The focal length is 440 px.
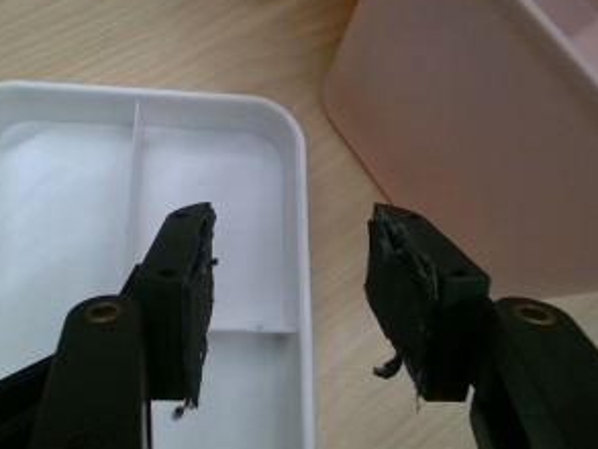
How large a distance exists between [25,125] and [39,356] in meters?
0.115

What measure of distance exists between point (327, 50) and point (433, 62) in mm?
117

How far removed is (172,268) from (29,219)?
16.4cm

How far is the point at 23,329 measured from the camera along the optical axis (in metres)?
0.187

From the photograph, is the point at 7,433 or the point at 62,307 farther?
the point at 62,307

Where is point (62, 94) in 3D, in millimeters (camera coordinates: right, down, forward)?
(-113, -62, 199)

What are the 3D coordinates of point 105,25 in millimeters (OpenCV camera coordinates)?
(-109, -112, 236)

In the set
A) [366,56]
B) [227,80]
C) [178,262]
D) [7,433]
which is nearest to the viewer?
[7,433]

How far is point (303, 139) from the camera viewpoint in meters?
0.208

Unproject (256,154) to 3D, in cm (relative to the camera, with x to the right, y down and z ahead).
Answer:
(-2.3, -3.7, 23.3)

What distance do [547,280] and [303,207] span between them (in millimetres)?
98

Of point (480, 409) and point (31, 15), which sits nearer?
point (480, 409)

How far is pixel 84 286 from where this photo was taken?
0.197m

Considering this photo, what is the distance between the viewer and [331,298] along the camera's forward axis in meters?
0.221

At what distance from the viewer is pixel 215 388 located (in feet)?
0.647

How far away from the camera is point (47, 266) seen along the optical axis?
7.72 inches

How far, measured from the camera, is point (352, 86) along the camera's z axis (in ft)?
0.676

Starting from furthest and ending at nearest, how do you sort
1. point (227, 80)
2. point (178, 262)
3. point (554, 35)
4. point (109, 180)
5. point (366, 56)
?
point (227, 80) > point (109, 180) > point (366, 56) > point (554, 35) > point (178, 262)

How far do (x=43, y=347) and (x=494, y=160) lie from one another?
19.9 centimetres

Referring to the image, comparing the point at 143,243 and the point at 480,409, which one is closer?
the point at 480,409

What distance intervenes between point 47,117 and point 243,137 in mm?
101

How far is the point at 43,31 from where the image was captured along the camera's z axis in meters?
0.228

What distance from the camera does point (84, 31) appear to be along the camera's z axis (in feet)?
0.763
